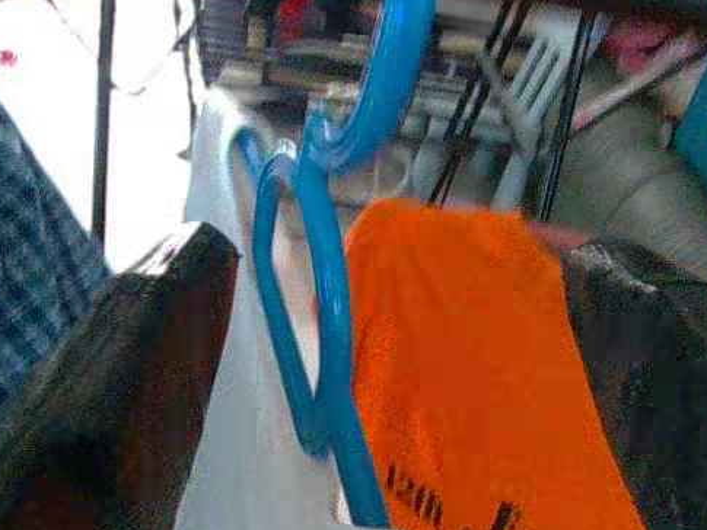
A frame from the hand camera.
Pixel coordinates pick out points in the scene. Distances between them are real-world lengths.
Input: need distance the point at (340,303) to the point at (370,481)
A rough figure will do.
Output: 43 mm.
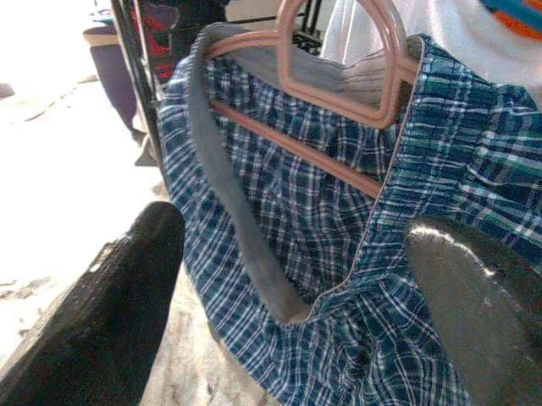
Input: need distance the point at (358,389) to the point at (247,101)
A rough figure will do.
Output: 233 mm.
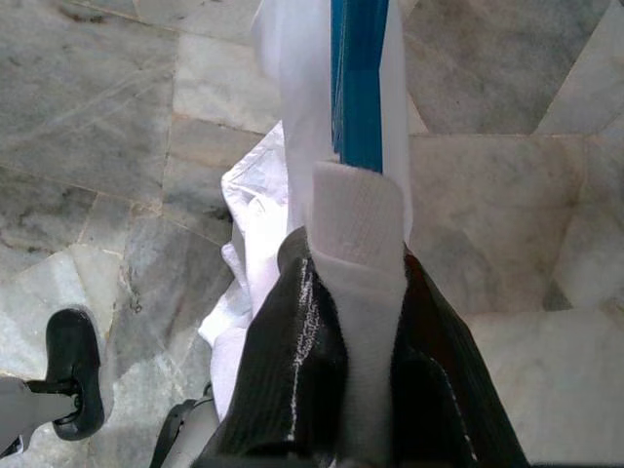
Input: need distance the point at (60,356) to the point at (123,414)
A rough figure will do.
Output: 128 mm.
